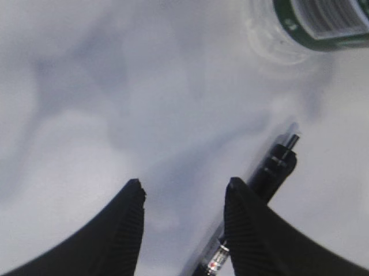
For the pen at (262,190) versus pixel (125,187), closer to the camera is pixel (125,187).
Looking through the camera, pixel (347,174) is about 0.180 m away.
Between pixel (315,204) and pixel (139,132), the object deeper in the scene is pixel (315,204).
